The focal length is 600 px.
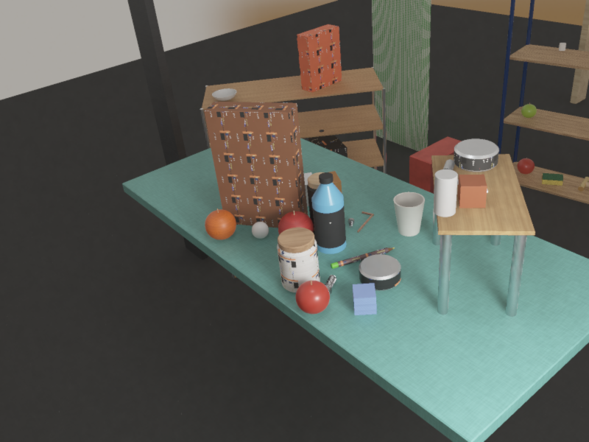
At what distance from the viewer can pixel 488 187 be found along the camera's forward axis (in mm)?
1110

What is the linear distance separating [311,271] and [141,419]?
3.659 feet

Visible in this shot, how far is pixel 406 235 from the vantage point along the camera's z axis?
1.35 m

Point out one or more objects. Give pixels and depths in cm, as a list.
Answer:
- cup (408,215): 131.5 cm
- box (257,160): 134.8 cm
- can (475,155): 114.6 cm
- cube (364,299): 112.5 cm

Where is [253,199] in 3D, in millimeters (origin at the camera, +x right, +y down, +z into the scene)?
(-97, -51, 1410)

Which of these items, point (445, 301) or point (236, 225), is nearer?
point (445, 301)

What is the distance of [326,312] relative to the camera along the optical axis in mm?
1161

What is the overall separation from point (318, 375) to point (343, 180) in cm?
80.3

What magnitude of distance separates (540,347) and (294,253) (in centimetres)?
47.1

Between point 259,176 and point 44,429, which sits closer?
point 259,176

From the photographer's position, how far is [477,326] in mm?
1089

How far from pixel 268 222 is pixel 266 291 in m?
0.24

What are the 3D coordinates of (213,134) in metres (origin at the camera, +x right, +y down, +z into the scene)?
(-0.183, -0.195, 1.345)

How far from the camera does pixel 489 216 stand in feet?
3.37

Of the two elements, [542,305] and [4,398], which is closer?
[542,305]

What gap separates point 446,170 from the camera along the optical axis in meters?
1.03

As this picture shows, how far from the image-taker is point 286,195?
1.38m

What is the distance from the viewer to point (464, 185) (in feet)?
3.41
